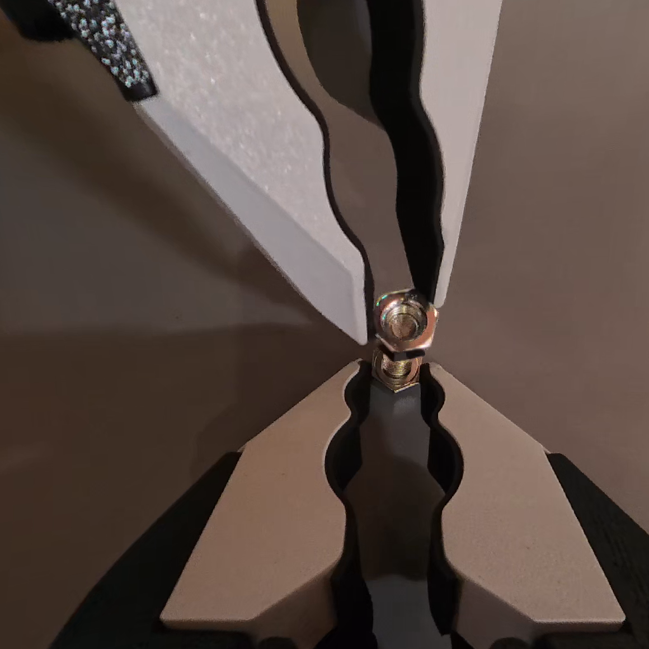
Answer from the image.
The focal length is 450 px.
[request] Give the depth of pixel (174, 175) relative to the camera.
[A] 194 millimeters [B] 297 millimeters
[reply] [A]
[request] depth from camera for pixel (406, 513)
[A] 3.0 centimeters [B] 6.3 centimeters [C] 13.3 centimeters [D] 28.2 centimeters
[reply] [C]
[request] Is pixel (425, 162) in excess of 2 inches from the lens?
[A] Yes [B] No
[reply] [A]
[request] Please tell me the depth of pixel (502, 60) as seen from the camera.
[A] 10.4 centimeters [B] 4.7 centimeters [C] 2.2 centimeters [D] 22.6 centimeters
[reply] [D]
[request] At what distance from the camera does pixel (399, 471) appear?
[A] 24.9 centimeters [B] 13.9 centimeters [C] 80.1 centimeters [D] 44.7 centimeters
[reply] [B]
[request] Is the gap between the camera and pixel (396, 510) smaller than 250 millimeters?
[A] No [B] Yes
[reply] [B]
